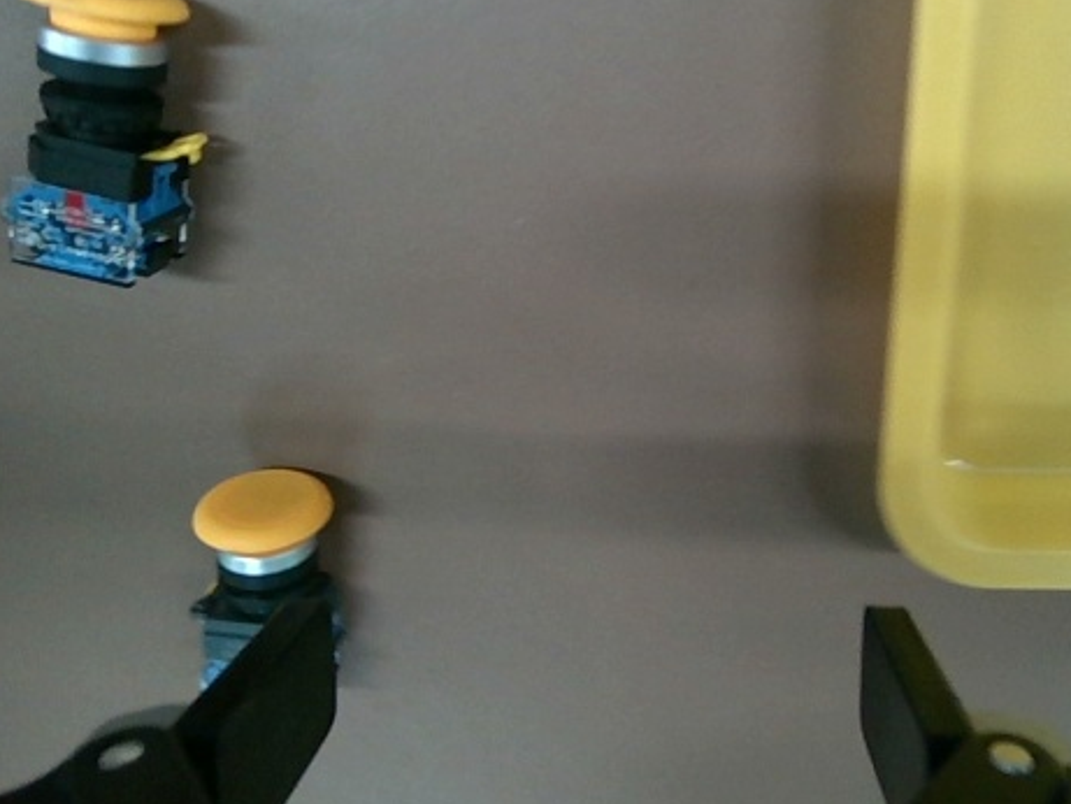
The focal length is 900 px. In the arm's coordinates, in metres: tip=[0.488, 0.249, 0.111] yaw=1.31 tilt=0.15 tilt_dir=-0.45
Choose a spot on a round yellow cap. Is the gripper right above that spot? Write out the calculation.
Round yellow cap: at (91, 5)
Spot straight below the gripper: (639, 392)
Error right in the image ≈ -0.130 m
Error up in the image ≈ 0.114 m
Image right, in the arm's axes = (cos(yaw), sin(yaw)) = (cos(1.31), sin(1.31)) = (0.258, 0.966)
Image up, in the arm's axes = (-sin(yaw), cos(yaw)) = (-0.966, 0.258)
Move = error right × image right + error up × image up = -0.130 × (0.258, 0.966) + 0.114 × (-0.966, 0.258) = (-0.144, -0.096) m
Goal = tip + move = (0.488, 0.249) + (-0.144, -0.096) = (0.344, 0.153) m
Length of the move = √((-0.144)² + (-0.096)²) = 0.173 m
Lined up (within 0.02 m)? 0.173 ≥ 0.02, so no
